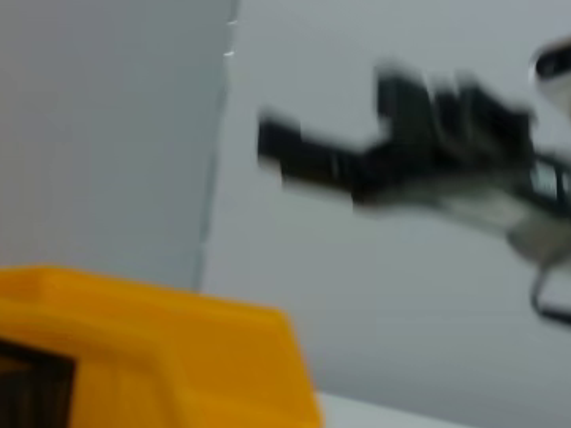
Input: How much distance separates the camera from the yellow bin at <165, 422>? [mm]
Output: 453 mm, roughly.
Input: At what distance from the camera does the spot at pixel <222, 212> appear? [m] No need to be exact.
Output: It's roughly 0.99 m from the lens.
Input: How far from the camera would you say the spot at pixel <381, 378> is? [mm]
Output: The camera is 965 mm from the spot at pixel <381, 378>.
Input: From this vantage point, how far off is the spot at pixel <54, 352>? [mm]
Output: Approximately 440 mm.
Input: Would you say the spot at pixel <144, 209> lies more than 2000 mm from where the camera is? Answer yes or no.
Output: No
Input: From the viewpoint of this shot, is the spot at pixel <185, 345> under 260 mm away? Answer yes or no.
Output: No
